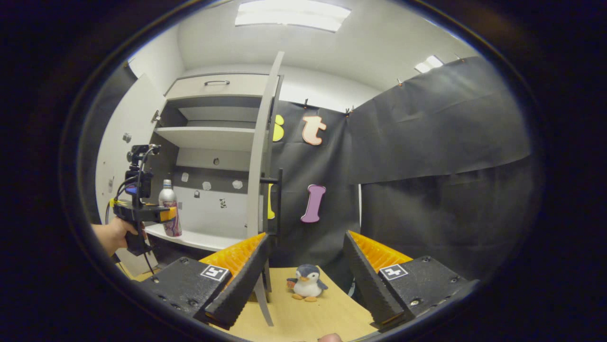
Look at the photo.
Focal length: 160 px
<question>depth from camera for the spot at pixel (380, 148)
I need it in cm. Round it.</question>
<answer>85 cm</answer>
<question>Answer this for the image: the spot at pixel (394, 194) closer to the camera than the spot at pixel (325, 267)? (yes/no)</question>
<answer>Yes</answer>
<question>Tell me the distance between the spot at pixel (380, 148) and the spot at pixel (368, 162). I need it in cm. Round it.</question>
<answer>15 cm</answer>
<question>what is distance of the spot at pixel (209, 220) to the camera
I need it in cm. Round it.</question>
<answer>62 cm</answer>
<question>Estimate depth: the spot at pixel (225, 160). I need it in cm. Round it.</question>
<answer>67 cm</answer>
<question>Next: the spot at pixel (432, 144) or the spot at pixel (368, 162), which is closer to the camera?</question>
<answer>The spot at pixel (432, 144)</answer>
<question>How far is the spot at pixel (209, 220) away from the spot at pixel (394, 194)? I need it in cm. Round it.</question>
<answer>102 cm</answer>
<question>distance from the spot at pixel (432, 144) to the spot at pixel (325, 267)? I need it in cm. Round it.</question>
<answer>129 cm</answer>
